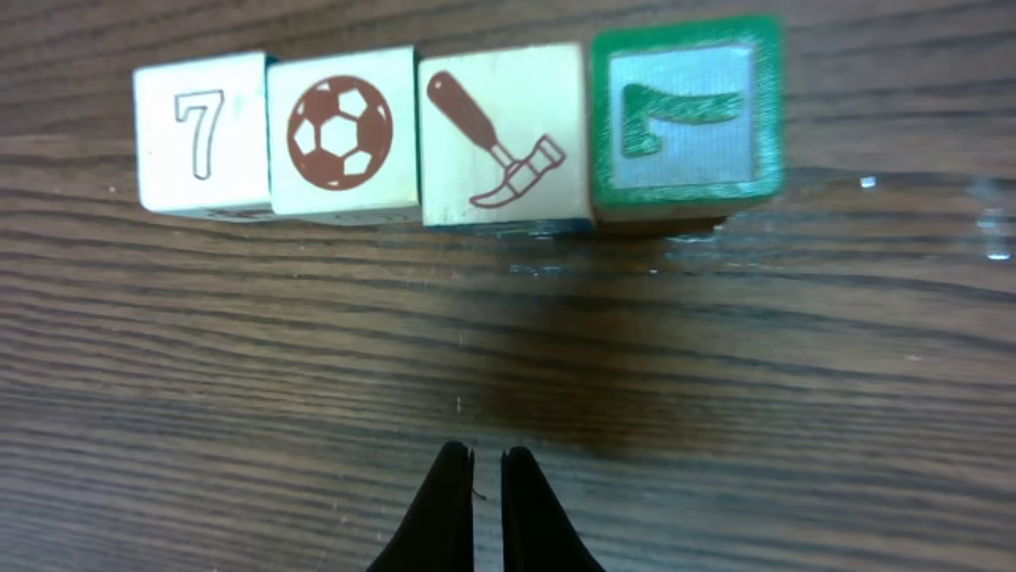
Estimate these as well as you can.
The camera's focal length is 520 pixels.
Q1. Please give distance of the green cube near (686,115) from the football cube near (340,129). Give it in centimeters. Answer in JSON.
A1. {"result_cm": 6.1}

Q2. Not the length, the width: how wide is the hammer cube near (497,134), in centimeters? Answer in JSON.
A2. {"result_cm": 2.9}

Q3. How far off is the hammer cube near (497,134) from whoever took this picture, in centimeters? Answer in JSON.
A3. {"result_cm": 9.0}

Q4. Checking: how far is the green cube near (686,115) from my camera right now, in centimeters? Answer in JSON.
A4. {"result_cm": 8.4}

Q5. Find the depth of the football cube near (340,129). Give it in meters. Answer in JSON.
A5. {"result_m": 0.096}

